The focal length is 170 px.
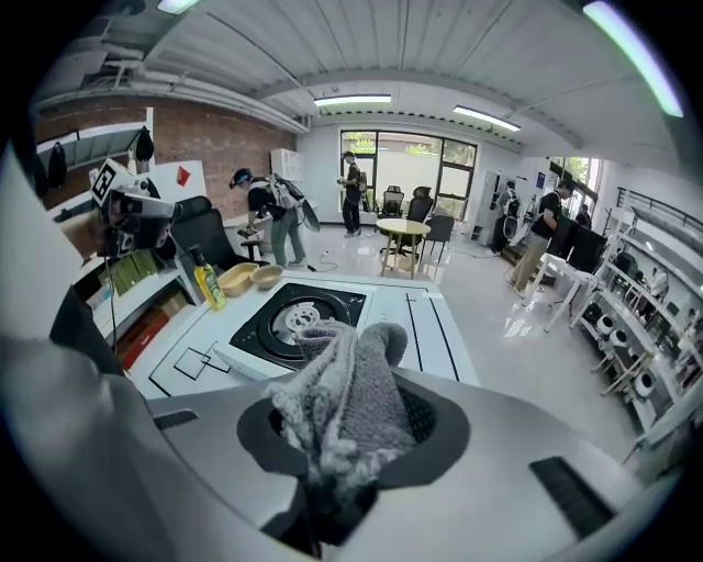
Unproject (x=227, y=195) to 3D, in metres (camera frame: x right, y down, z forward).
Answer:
(-2.017, -1.365, 2.081)

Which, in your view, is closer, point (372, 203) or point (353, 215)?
point (353, 215)

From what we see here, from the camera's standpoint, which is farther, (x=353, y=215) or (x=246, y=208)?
(x=353, y=215)

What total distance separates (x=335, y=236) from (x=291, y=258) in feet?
4.50

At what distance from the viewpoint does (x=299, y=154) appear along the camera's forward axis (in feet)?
11.06

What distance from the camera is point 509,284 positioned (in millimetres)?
2191

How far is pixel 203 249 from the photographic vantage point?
1.15m

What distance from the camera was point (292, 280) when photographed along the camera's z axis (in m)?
0.61

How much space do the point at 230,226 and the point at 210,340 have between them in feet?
6.94

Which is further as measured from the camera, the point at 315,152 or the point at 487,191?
the point at 315,152

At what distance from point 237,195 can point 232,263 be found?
1740 mm

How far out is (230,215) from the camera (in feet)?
7.25

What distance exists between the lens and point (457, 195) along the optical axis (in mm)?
4020

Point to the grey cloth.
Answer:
(347, 401)

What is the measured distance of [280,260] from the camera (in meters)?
2.16

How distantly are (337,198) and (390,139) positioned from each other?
2.13m

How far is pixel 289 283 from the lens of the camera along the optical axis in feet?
1.46

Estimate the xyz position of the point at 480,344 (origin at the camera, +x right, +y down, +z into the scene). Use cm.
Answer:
(121.2, 60.3, 133.5)
